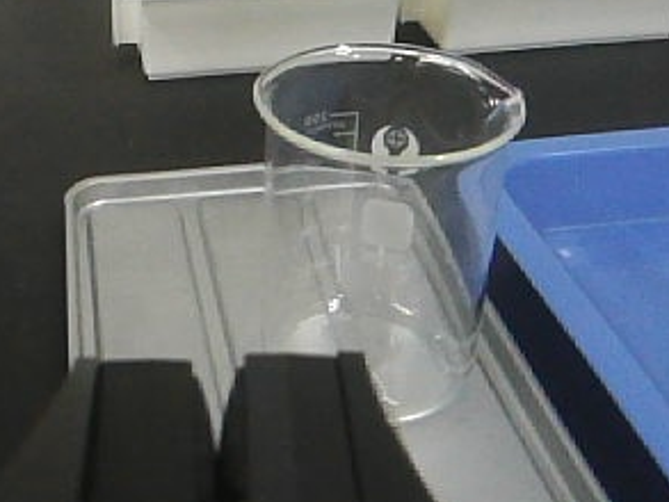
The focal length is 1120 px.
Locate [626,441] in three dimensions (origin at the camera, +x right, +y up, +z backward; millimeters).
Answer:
(83, -54, -341)

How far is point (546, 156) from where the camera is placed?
44.3cm

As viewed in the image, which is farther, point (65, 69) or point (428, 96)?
point (65, 69)

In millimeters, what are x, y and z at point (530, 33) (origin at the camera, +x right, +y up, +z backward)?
(104, 116, -602)

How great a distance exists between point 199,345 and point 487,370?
3.76 inches

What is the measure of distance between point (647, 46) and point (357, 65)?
31.5 centimetres

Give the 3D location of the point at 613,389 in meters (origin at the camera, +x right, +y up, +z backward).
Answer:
(0.079, -0.039, -0.336)

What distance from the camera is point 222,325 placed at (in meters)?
0.394

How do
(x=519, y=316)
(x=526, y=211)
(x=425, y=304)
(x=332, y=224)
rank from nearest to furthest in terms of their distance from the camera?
(x=332, y=224) < (x=425, y=304) < (x=519, y=316) < (x=526, y=211)

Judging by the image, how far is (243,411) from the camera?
112 mm

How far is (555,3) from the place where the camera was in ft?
1.943

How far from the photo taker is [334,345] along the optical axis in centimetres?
35.3

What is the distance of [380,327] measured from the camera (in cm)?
35.1

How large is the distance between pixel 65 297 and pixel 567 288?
6.94 inches

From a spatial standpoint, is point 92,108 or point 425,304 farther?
point 92,108

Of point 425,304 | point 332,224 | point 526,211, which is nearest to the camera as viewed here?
point 332,224

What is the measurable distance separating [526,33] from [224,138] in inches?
7.33

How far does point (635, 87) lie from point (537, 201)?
162 millimetres

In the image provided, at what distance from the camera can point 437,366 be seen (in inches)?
14.31

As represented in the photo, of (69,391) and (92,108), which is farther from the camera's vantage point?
(92,108)

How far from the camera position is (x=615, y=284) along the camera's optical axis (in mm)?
429

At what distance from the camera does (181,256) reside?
0.429 meters

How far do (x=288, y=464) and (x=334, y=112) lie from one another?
25.7 cm
